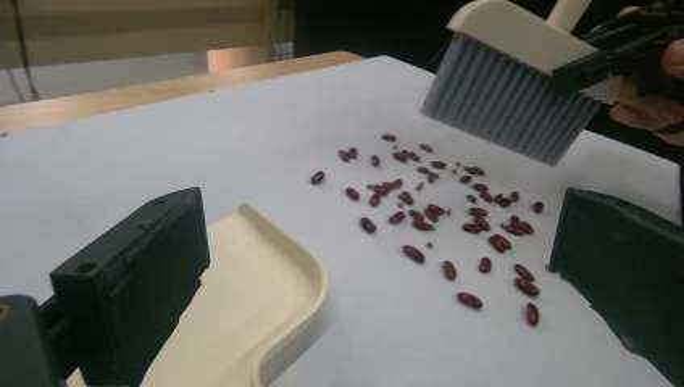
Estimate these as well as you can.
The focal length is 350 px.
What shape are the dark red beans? Small elongated ovals
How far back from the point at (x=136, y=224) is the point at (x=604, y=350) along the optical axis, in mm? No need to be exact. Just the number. 147
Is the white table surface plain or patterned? Plain
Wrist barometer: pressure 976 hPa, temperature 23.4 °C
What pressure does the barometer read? The barometer reads a pressure of 976 hPa.
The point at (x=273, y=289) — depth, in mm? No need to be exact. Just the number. 211
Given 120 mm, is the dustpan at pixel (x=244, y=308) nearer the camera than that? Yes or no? no
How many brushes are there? Just one
